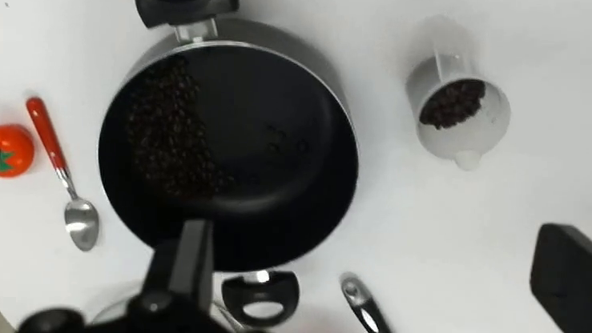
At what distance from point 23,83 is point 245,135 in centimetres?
24.8

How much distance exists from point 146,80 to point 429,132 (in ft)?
0.97

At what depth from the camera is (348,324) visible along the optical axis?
79.3cm

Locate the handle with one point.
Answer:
[450,60]

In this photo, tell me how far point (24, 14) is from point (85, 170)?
0.612ft

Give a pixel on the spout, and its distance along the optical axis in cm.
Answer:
(467, 160), 59.2 cm

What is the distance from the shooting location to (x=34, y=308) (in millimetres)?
791

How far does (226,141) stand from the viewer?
0.65 metres

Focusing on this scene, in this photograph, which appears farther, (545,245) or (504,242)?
(504,242)

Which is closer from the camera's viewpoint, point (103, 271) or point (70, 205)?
point (70, 205)

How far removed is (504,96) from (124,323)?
0.55m

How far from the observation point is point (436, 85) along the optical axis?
1.795 feet

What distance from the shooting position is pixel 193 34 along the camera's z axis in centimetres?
49.5

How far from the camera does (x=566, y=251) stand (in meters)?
0.15

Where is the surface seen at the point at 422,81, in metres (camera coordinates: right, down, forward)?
(0.123, -0.084, 0.587)

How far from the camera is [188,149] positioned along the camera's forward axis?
647 mm

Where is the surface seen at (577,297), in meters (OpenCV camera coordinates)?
(0.066, 0.031, 0.144)

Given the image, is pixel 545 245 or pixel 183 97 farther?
pixel 183 97

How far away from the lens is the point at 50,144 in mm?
655
